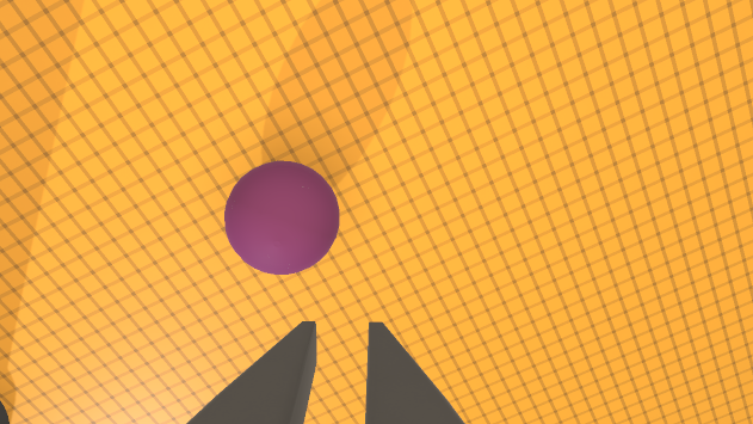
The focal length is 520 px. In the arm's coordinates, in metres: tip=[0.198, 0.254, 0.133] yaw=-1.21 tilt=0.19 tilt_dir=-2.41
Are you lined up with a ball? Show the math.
Ball: pixel (282, 217)
Spot straight below the gripper: (340, 155)
Offset right in the picture: about -0.032 m
Offset up in the picture: about -0.013 m
Picture right, in the arm's axes = (cos(yaw), sin(yaw)) = (cos(-1.21), sin(-1.21)) = (0.353, -0.936)
Picture up, in the arm's axes = (-sin(yaw), cos(yaw)) = (0.936, 0.353)
Move = offset right * picture right + offset up * picture up = -0.032 * (0.353, -0.936) + (-0.013) * (0.936, 0.353) = (-0.023, 0.025) m
Goal = tip + move = (0.198, 0.254) + (-0.023, 0.025) = (0.175, 0.279) m
Length of the move = sqrt((-0.023)^2 + 0.025^2) = 0.034 m
Lined up (within 0.02 m)? 0.034 >= 0.02, so no
